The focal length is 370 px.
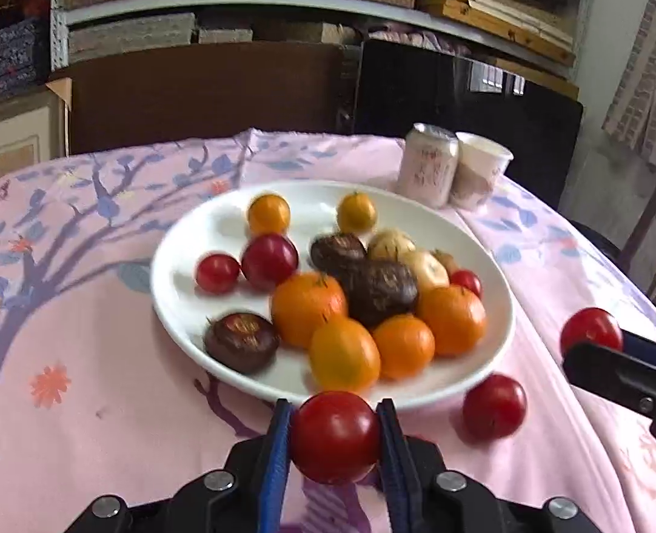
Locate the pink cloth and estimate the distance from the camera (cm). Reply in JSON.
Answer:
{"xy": [36, 466], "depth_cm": 13.2}

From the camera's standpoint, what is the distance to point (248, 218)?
0.30 meters

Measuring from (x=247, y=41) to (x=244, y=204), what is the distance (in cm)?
87.5

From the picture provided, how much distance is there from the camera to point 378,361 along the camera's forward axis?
0.18m

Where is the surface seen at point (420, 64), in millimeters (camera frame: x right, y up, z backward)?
(271, 619, -988)

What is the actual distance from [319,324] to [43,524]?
0.617 feet

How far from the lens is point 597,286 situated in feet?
1.06

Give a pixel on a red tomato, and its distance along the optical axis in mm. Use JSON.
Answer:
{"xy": [336, 437], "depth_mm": 99}

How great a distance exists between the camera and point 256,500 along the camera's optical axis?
6.8 cm

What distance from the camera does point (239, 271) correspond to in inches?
9.89

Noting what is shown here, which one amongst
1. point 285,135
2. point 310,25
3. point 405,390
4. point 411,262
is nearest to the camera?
point 405,390

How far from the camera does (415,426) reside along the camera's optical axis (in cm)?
19.1

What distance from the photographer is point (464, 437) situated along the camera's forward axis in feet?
0.62

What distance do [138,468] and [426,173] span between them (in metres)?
0.39

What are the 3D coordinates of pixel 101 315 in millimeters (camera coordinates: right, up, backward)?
(-160, -29, -227)

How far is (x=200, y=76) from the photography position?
93.9 cm

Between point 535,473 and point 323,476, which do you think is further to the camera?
point 535,473

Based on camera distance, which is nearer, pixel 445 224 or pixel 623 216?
pixel 445 224

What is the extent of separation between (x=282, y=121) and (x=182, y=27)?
45.0 cm
